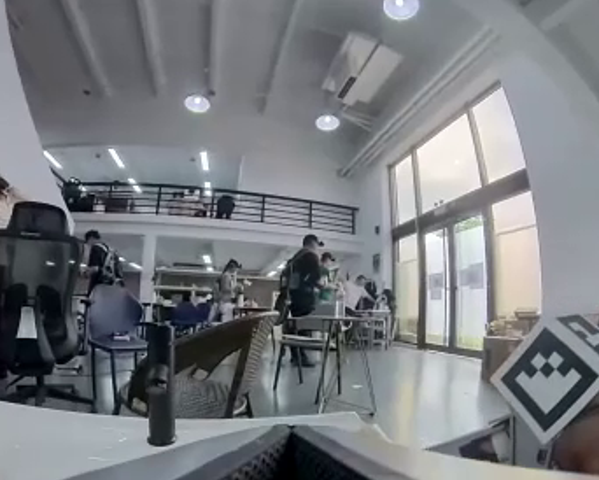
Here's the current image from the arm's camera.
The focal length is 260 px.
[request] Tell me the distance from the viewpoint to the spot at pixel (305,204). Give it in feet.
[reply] 22
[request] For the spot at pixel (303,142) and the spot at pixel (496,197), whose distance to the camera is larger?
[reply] spot at pixel (303,142)
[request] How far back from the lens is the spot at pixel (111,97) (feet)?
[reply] 17
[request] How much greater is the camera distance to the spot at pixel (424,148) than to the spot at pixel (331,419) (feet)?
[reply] 16
